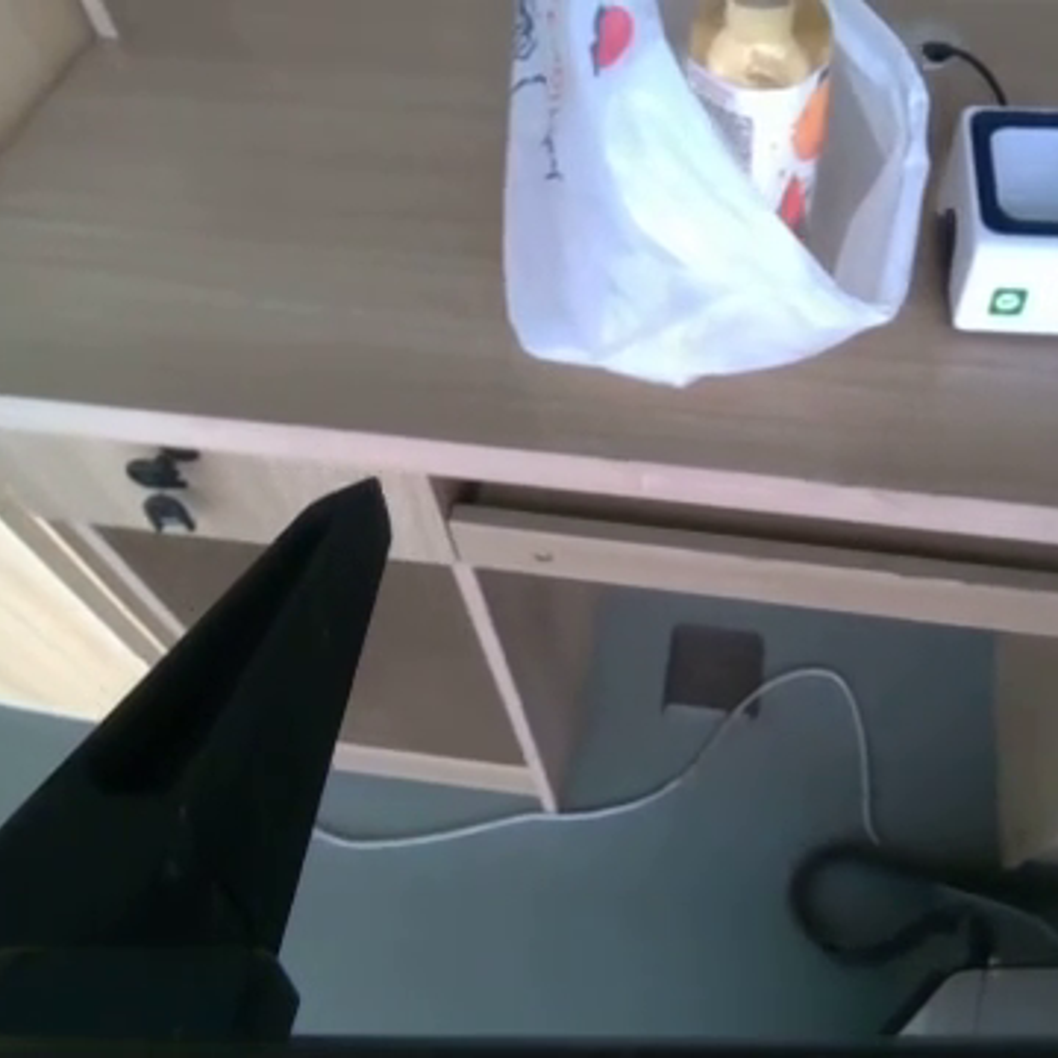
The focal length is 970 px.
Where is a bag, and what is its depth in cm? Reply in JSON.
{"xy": [674, 292], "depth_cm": 43.4}
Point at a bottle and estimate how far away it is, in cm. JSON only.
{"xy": [733, 48], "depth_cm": 43.4}
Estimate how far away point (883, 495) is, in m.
0.475
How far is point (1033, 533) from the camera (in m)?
0.480
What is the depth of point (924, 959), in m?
1.023
